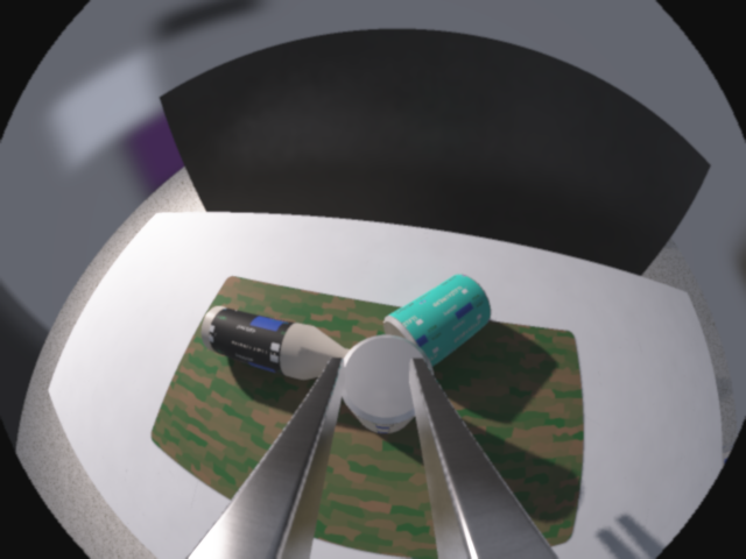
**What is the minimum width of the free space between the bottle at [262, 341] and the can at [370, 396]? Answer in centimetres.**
0.5

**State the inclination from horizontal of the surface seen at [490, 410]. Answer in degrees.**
0

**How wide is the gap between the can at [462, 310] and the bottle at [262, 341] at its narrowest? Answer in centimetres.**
3.4

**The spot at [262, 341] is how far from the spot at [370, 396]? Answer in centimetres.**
14.7

